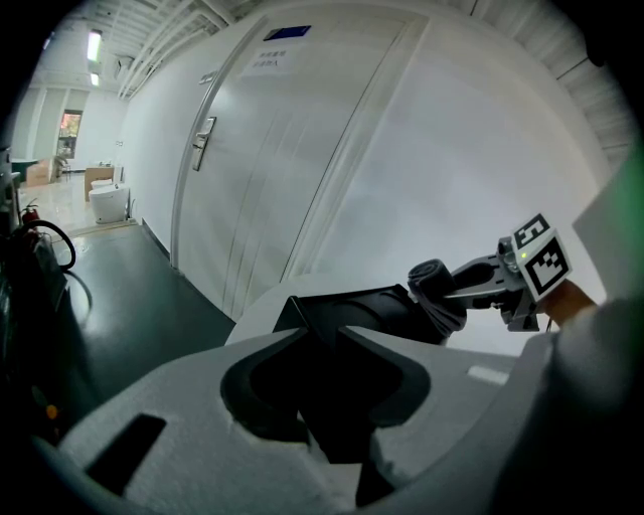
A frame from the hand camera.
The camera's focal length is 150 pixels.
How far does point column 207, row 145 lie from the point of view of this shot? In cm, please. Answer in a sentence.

From the lens, point column 207, row 145 is about 64cm away.

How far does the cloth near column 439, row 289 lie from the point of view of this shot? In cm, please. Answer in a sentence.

From the lens, the cloth near column 439, row 289 is about 19cm away.

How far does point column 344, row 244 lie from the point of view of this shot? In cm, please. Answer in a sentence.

From the lens, point column 344, row 244 is about 56cm away.

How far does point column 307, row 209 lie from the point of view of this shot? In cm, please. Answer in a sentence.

From the lens, point column 307, row 209 is about 57cm away.

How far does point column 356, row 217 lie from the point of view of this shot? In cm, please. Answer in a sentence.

From the lens, point column 356, row 217 is about 52cm away.

